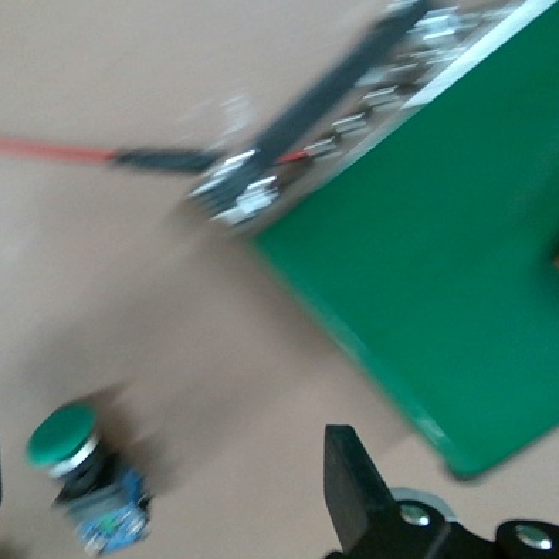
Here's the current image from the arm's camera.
What is the projected distance from the fingertips to the green cap at pixel column 64, row 432 along the approach direction? Measure in mm. A rough figure will do. Leave out the unit.
119

left/right distance from the fingertips to the green cap at pixel column 64, row 432
Measure in mm. A rough figure will do.
left: 61

